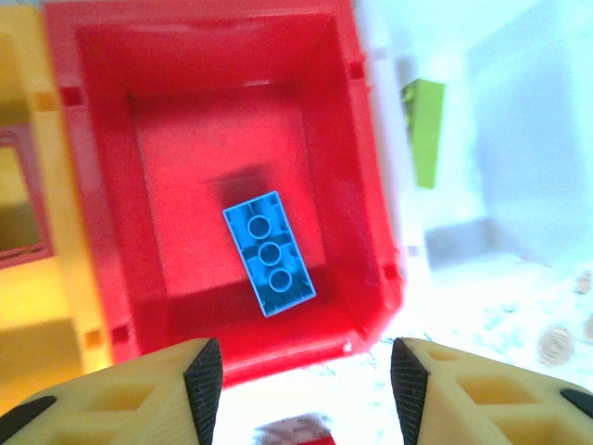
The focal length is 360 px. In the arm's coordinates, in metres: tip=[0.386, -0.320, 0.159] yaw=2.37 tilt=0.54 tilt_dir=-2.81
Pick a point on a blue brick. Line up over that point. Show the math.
Blue brick: at (269, 254)
Where the gripper would land: (253, 289)
Gap right in the image ≈ 0.009 m
Gap up in the image ≈ 0.020 m
Image right, in the arm's axes = (cos(yaw), sin(yaw)) = (cos(2.37), sin(2.37)) = (-0.717, 0.697)
Image up, in the arm's axes = (-sin(yaw), cos(yaw)) = (-0.697, -0.717)
Move = gap right * image right + gap up * image up = 0.009 * (-0.717, 0.697) + 0.020 * (-0.697, -0.717) = (-0.020, -0.008) m
New position = tip + move = (0.386, -0.320) + (-0.020, -0.008) = (0.366, -0.328) m
Length of the move = sqrt((-0.020)^2 + (-0.008)^2) = 0.022 m
Already lined up (within 0.02 m)? 0.022 >= 0.02, so no
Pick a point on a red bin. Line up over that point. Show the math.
Red bin: at (102, 186)
Where the gripper would land: (253, 289)
Gap right in the image ≈ -0.062 m
Gap up in the image ≈ 0.050 m
Image right, in the arm's axes = (cos(yaw), sin(yaw)) = (cos(2.37), sin(2.37)) = (-0.717, 0.697)
Image up, in the arm's axes = (-sin(yaw), cos(yaw)) = (-0.697, -0.717)
Move = gap right * image right + gap up * image up = -0.062 * (-0.717, 0.697) + 0.050 * (-0.697, -0.717) = (0.010, -0.079) m
New position = tip + move = (0.386, -0.320) + (0.010, -0.079) = (0.396, -0.399) m
Length of the move = sqrt(0.010^2 + (-0.079)^2) = 0.080 m
Already lined up (within 0.02 m)? 0.080 >= 0.02, so no
